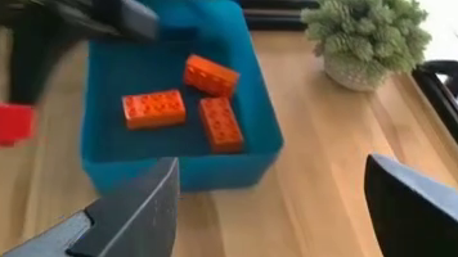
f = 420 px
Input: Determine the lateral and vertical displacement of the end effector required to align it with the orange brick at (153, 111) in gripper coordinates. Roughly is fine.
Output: left 10 cm; down 11 cm
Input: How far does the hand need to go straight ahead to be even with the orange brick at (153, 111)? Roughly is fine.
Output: 33 cm
